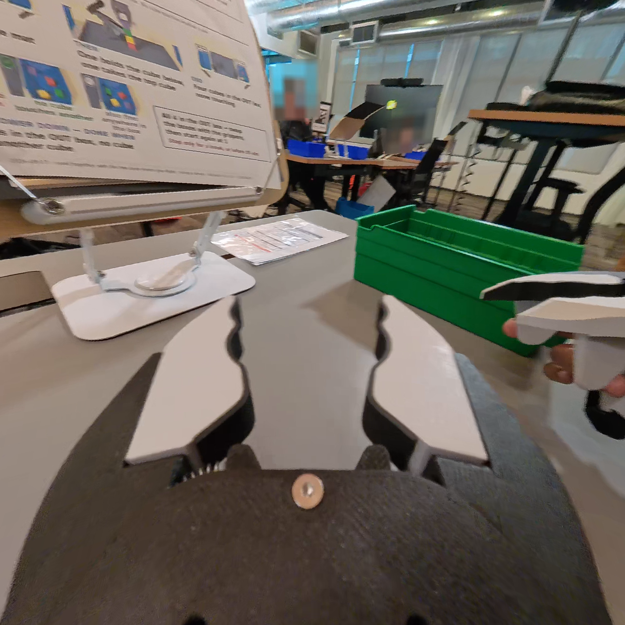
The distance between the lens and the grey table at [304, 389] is 10 in.
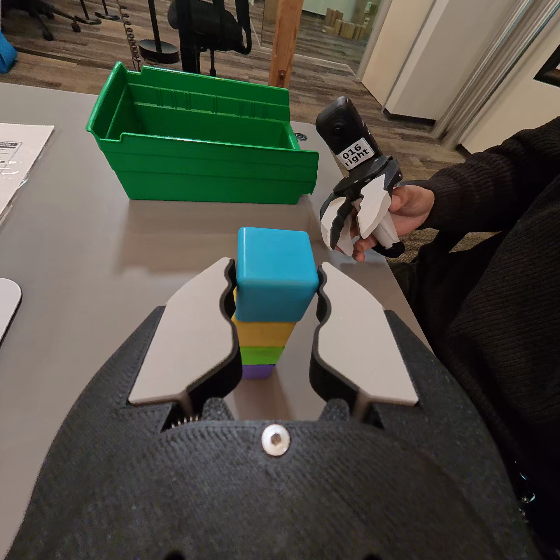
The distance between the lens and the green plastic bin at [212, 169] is 13 in.
